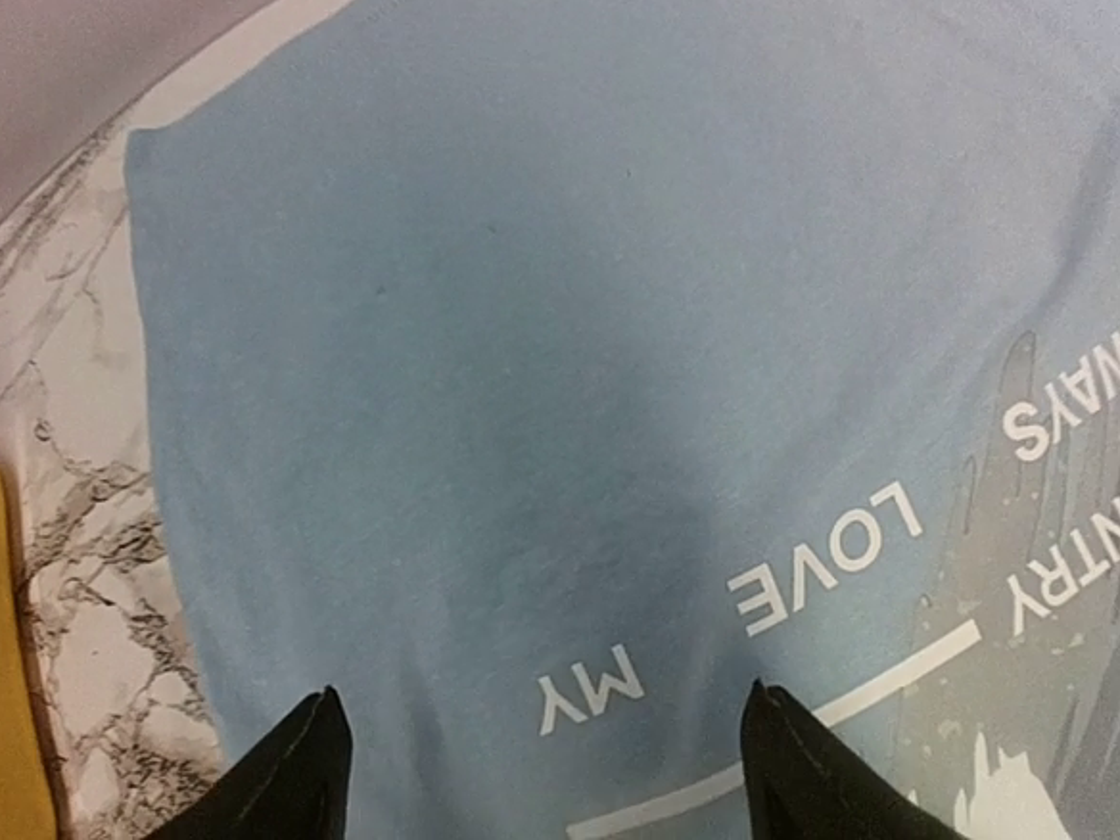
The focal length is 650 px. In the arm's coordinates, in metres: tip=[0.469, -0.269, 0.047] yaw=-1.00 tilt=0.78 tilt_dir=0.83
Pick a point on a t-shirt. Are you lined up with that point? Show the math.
T-shirt: at (639, 307)
Going straight down, the gripper lands at: (585, 698)
Gap right in the picture ≈ 0.015 m
Gap up in the picture ≈ 0.084 m
Picture right, in the arm's axes = (cos(yaw), sin(yaw)) = (cos(-1.00), sin(-1.00)) = (0.540, -0.841)
Picture up, in the arm's axes = (-sin(yaw), cos(yaw)) = (0.841, 0.540)
Move = gap right * picture right + gap up * picture up = 0.015 * (0.540, -0.841) + 0.084 * (0.841, 0.540) = (0.079, 0.033) m
Target = tip + move = (0.469, -0.269) + (0.079, 0.033) = (0.548, -0.236) m
Length of the move = sqrt(0.079^2 + 0.033^2) = 0.086 m
Lined up (within 0.02 m)? 0.086 >= 0.02, so no
